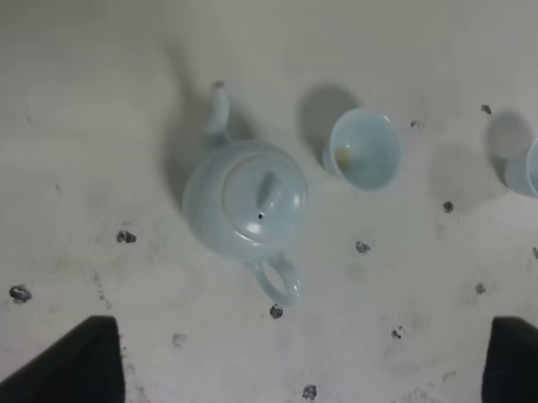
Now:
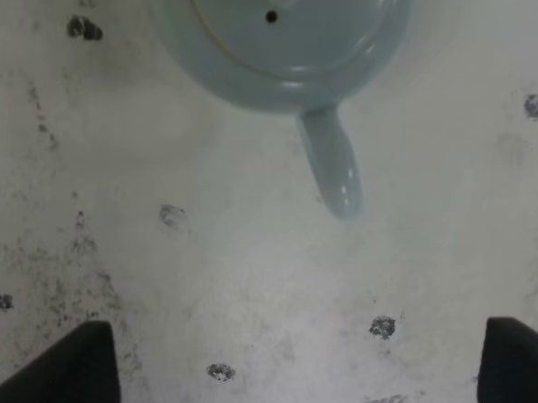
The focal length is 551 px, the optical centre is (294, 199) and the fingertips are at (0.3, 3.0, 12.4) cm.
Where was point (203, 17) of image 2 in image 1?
[232, 219]
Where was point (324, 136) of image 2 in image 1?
[279, 266]
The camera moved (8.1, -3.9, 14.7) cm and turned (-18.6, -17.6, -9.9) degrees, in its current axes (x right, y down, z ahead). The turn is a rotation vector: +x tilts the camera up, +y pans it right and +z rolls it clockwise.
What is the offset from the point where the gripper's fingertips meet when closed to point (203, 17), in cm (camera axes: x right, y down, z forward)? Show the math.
Same point in image 1: (232, 219)
Lens distortion: small
Without the rotation = (232, 219) rotated by (18.6, 17.6, 9.9) degrees = (418, 38)
Disparity in x = 418 - 203 = 215 px
Pixels from centre = 418 - 294 = 124 px
Depth = (focal length * move right - pixels from centre * move ahead) / disparity = (551 * 8.1 - 124 * 14.7) / 215 = (4463.1 - 1822.8) / 215 = 2640.3 / 215 = 12.3 cm
Right of the camera = (x - centre x) * depth / focal length = (203 - 294) * 12.3 / 551 = -2.0 cm
Down from the camera = (y - centre y) * depth / focal length = (17 - 199) * 12.3 / 551 = -4.1 cm
Offset = (right, down, depth) - fingertips = (-2.0, -4.1, 12.3) - (0.3, 3.0, 12.4) = (-2.3, -7.1, -0.1) cm
Between the fingers? no
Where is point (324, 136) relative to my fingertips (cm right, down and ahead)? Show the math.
Same point in image 1: (279, 266)
Lens distortion: small
Without the rotation = (279, 266) rotated by (18.6, 17.6, 9.9) degrees = (458, 95)
Disparity in x = 458 - 324 = 134 px
Pixels from centre = 458 - 294 = 164 px
Depth = (focal length * move right - pixels from centre * move ahead) / disparity = (551 * 8.1 - 164 * 14.7) / 134 = (4463.1 - 2410.8) / 134 = 2052.3 / 134 = 15.3 cm
Right of the camera = (x - centre x) * depth / focal length = (324 - 294) * 15.3 / 551 = 0.8 cm
Down from the camera = (y - centre y) * depth / focal length = (136 - 199) * 15.3 / 551 = -1.7 cm
Offset = (right, down, depth) - fingertips = (0.8, -1.7, 15.3) - (0.3, 3.0, 12.4) = (0.5, -4.7, 2.9) cm
Between the fingers? no
